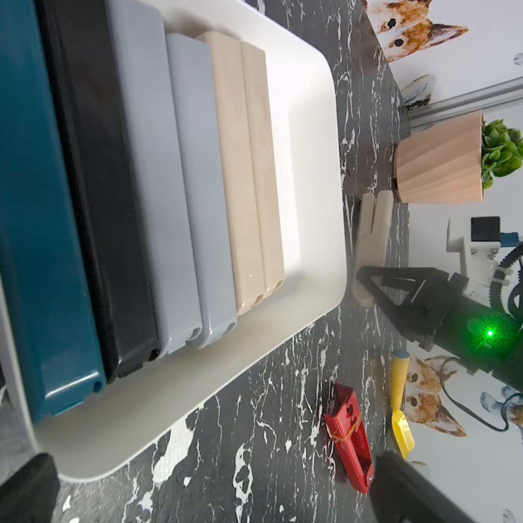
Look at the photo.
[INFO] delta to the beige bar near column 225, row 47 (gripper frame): right by 0.2 in, then up by 4.5 in, then forward by 5.3 in
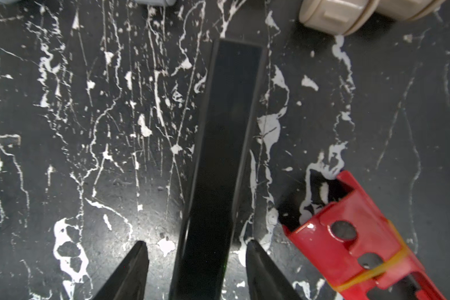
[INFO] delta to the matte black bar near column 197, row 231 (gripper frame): left by 0.1 in, then up by 0.2 in, then forward by 0.2 in
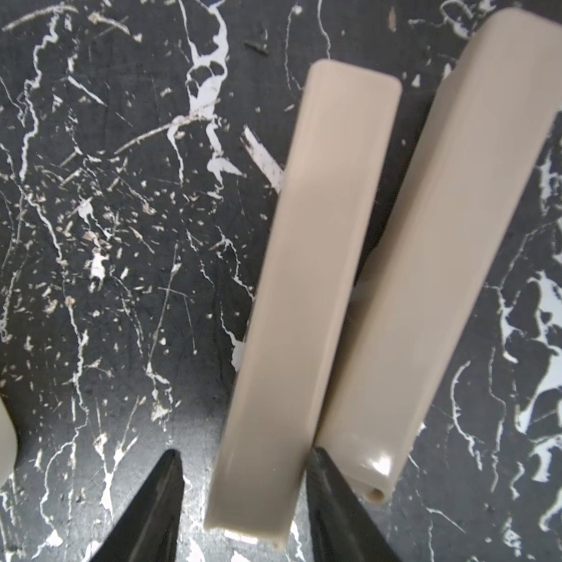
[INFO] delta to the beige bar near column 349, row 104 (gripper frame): right by 1.1 in, then up by 3.6 in, then forward by 1.5 in
